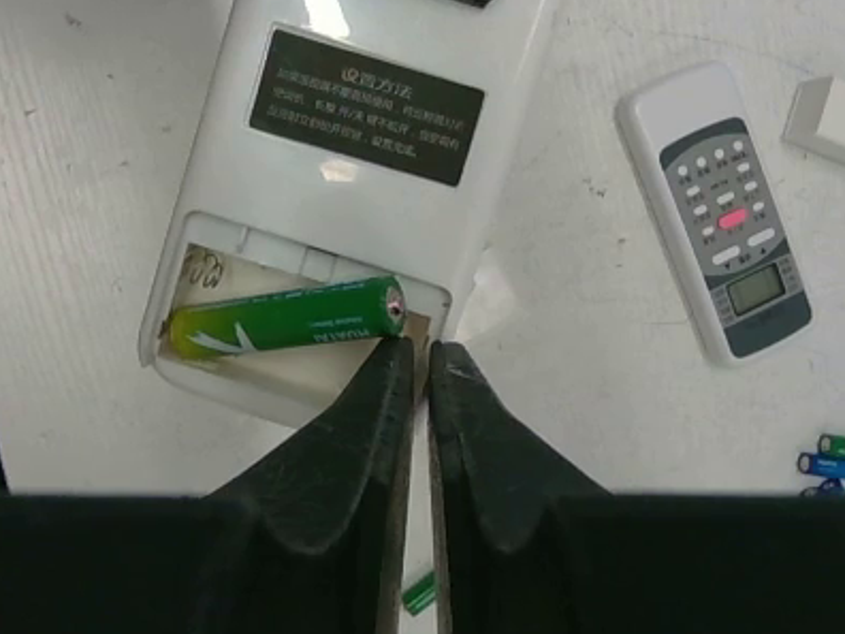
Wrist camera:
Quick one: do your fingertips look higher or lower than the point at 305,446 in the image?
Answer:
higher
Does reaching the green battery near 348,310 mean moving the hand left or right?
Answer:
left
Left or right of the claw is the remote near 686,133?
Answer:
right
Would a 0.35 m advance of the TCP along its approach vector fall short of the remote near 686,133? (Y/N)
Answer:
N
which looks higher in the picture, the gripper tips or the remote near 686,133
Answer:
the remote near 686,133
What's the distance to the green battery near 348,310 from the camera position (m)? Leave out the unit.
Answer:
0.129
